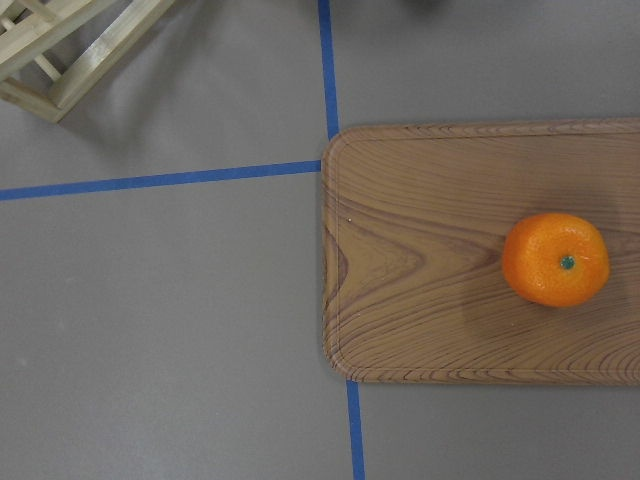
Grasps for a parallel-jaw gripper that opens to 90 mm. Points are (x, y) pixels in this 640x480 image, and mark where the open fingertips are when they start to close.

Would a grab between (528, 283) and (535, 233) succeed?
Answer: No

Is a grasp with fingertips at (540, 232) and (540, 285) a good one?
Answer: No

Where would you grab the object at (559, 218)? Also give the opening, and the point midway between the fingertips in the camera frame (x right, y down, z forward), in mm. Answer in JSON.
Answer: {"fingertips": [[543, 317], [550, 200]], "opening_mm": 90, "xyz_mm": [174, 13, 358]}

